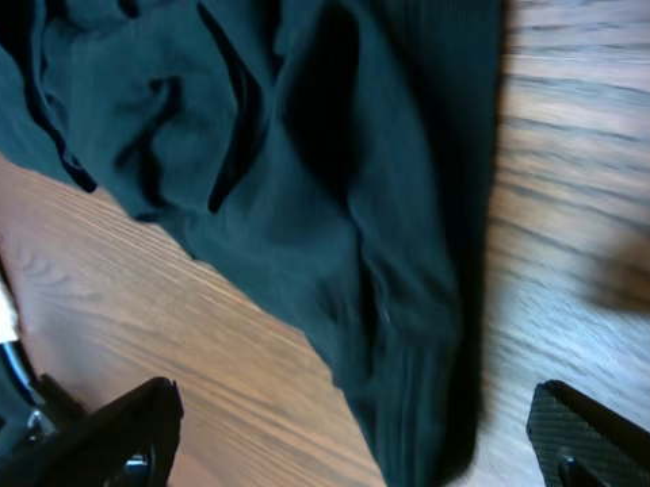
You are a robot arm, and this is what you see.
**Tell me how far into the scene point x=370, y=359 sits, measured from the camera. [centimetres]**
13.0 centimetres.

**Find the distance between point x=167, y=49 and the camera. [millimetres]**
121 millimetres.

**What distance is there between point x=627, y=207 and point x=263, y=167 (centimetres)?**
8.9 centimetres.

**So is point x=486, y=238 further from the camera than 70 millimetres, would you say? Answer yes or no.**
Yes.

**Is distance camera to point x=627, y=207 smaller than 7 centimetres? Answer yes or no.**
No.

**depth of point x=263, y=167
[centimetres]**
12.1 centimetres.

